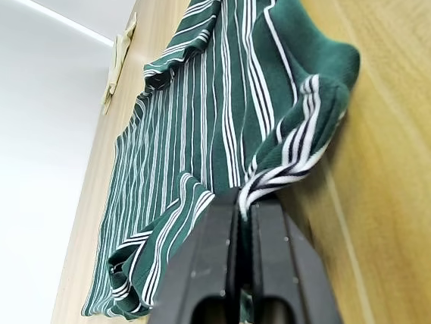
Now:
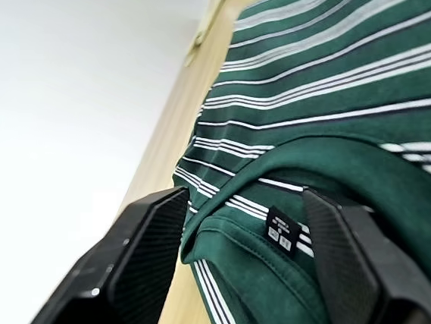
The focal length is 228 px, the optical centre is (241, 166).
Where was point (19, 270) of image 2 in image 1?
out of view
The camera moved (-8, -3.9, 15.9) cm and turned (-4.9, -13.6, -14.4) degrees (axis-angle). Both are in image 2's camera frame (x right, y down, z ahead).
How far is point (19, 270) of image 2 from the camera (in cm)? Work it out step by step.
Match in image 1: out of view, so can't triangulate
Estimated depth ≈ 42.0 cm
